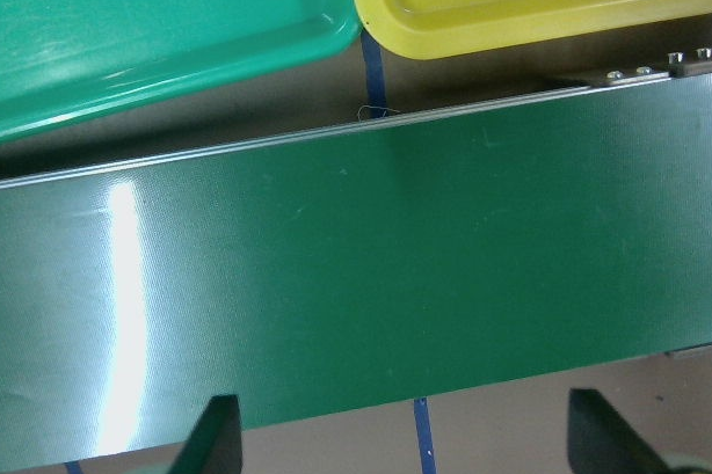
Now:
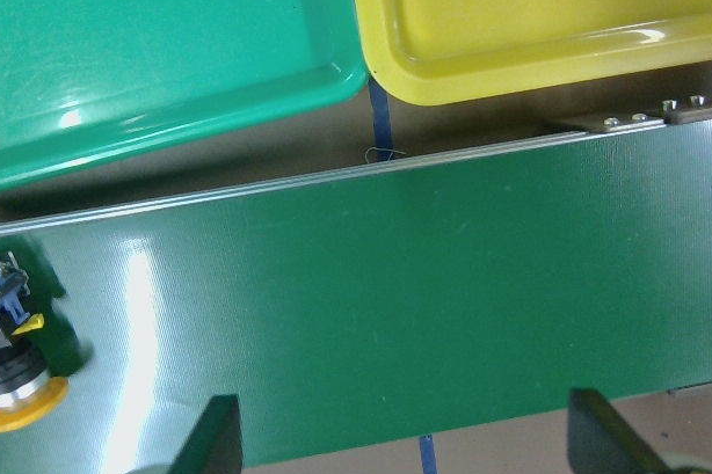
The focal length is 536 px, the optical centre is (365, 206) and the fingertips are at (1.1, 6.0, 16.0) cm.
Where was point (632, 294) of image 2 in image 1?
[631, 256]
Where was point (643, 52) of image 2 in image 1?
[647, 3]
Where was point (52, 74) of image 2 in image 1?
[27, 27]
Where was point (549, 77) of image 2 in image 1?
[549, 29]
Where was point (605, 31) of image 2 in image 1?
out of view
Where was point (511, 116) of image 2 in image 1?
[510, 72]
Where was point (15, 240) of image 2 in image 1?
out of view
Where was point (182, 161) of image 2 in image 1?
[167, 119]
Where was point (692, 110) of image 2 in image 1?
[699, 62]
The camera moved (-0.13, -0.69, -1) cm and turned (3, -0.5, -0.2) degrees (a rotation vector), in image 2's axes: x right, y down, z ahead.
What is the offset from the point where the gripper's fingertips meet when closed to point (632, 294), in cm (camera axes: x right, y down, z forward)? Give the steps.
Same point in image 1: (631, 256)
Lens distortion: small
With the camera's turn undone = (631, 256) rotated by (-3, 0.5, 0.2) degrees = (638, 286)
Parallax in y = 286 - 294 = -8 px, too small to triangulate
Depth by eye ≈ 28.5 cm
Right of the camera = (x - centre x) · depth / focal length = (632 - 365) · 28.5 / 536 = 14.2 cm
Down from the camera = (y - centre y) · depth / focal length = (294 - 206) · 28.5 / 536 = 4.7 cm
From the fingertips = (right, down, depth) - fingertips = (14.2, 4.7, 28.5) - (1.1, 6.0, 16.0) = (13.1, -1.3, 12.5) cm
Between the fingers? no
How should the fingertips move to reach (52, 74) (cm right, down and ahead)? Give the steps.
Same point in image 1: (27, 27)
Lens distortion: small
With the camera's turn undone = (27, 27) rotated by (-3, 0.5, 0.2) degrees = (39, 57)
Parallax in y = 57 - 74 = -17 px
Pixels from centre = 57 - 206 = -149 px
Depth = (focal length · move down - pixels from centre · move ahead) / parallax = (536 · (-0.69) - (-149) · (-1)) / (-17) = (-369.84 - 149) / (-17) = -518.84 / (-17) = 30.5 cm
Right of the camera = (x - centre x) · depth / focal length = (52 - 365) · 30.5 / 536 = -17.8 cm
Down from the camera = (y - centre y) · depth / focal length = (74 - 206) · 30.5 / 536 = -7.5 cm
From the fingertips = (right, down, depth) - fingertips = (-17.8, -7.5, 30.5) - (1.1, 6.0, 16.0) = (-18.9, -13.5, 14.5) cm
Between the fingers? no
